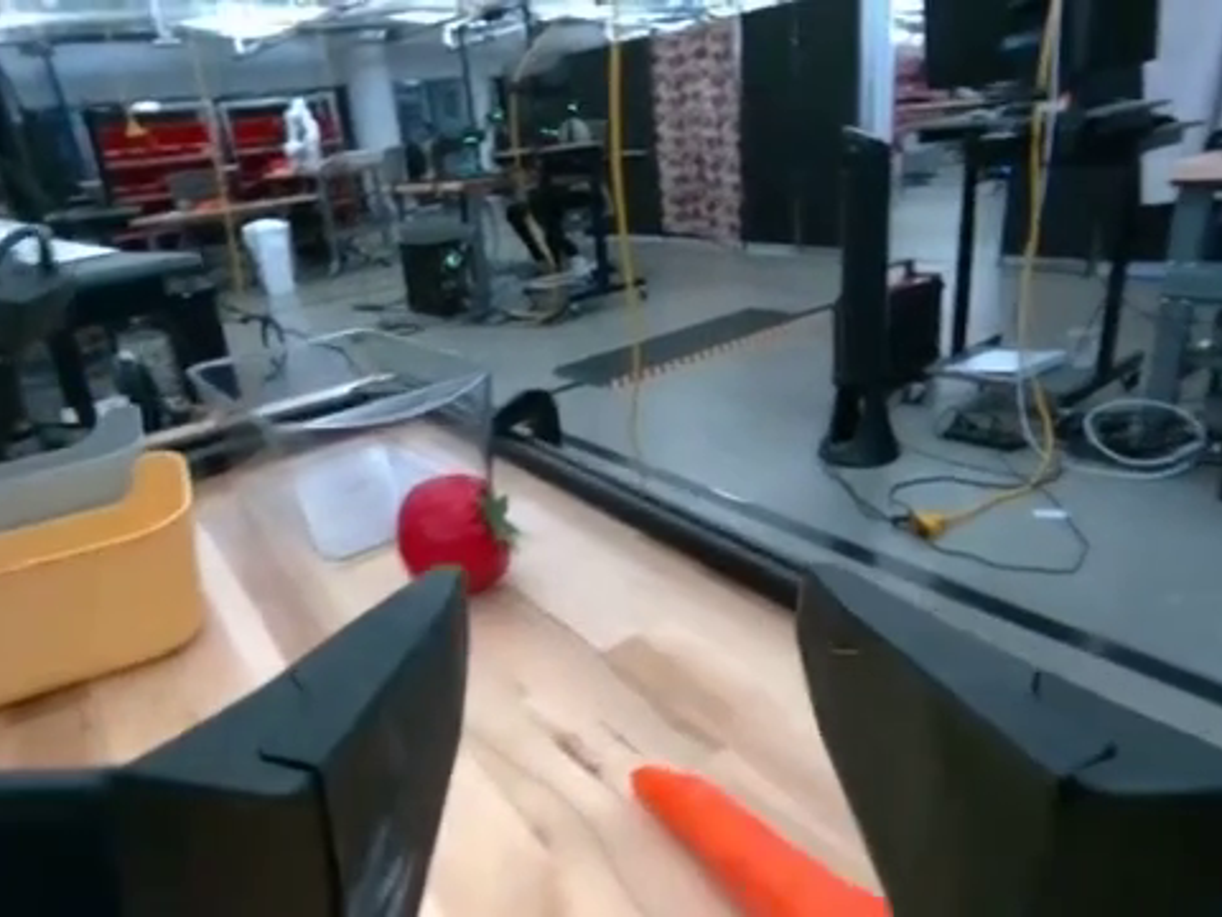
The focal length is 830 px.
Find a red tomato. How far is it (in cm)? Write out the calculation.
Position in the image: (454, 533)
Edge pixels: (400, 509), (510, 549)
Span in the image = √((510 - 400)² + (549 - 509)²) = 117 px
Real span ≈ 6.7 cm
Depth = focal length · real span / span in the image = 830 · 6.7 / 117 = 47.5 cm
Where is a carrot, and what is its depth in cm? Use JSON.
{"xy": [770, 877], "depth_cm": 25.8}
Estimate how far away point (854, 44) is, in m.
5.308
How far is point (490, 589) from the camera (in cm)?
48.9
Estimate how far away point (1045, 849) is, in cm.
6.0
